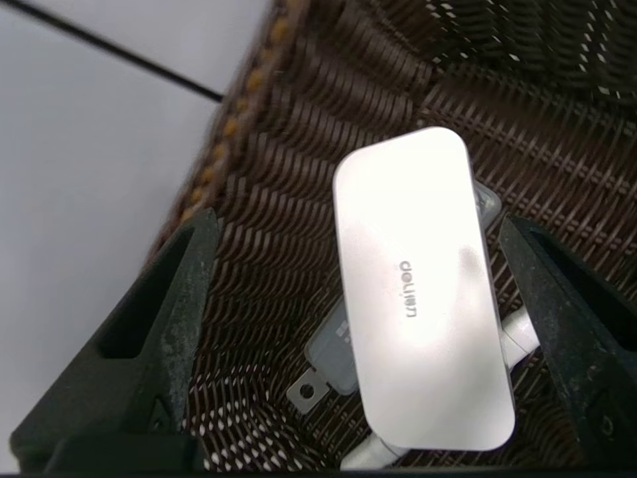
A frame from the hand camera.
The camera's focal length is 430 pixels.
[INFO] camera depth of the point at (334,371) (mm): 227
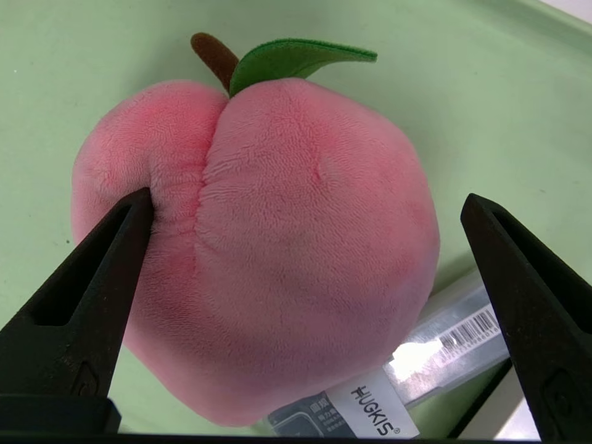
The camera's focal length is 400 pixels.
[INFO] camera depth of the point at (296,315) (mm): 112
